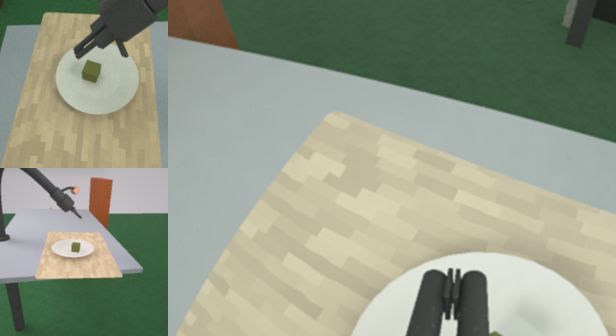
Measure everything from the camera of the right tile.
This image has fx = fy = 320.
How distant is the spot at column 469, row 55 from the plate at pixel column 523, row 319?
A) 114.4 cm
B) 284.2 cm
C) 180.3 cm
C
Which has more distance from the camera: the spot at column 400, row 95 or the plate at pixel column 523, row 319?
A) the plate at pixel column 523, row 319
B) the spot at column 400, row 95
B
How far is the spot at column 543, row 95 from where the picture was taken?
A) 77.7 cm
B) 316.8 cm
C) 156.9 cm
C
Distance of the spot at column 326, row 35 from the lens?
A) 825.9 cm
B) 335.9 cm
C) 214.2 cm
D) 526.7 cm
C
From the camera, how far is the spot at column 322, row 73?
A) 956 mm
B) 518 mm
B
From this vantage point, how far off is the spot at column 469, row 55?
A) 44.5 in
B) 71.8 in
B
